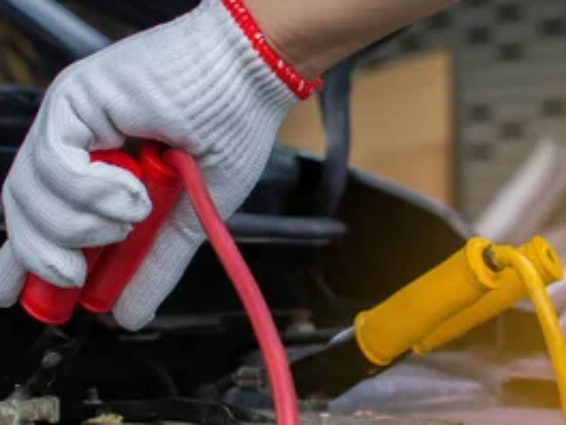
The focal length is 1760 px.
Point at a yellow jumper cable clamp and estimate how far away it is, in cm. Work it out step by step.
Position in the image: (449, 321)
Edge pixels: (291, 366), (556, 315)
Size in pixels = √((556 − 291)² + (366 − 315)²) = 270 px
Actual size ≈ 14.2 cm
Depth = focal length × actual size ÷ size in pixels = 1760 × 14.2 ÷ 270 = 92.6 cm
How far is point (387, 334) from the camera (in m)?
0.946
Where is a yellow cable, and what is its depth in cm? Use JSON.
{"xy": [558, 364], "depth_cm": 96.1}
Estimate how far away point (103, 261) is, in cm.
87.1
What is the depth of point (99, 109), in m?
0.828
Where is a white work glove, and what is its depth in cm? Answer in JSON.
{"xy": [137, 101], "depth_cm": 82.2}
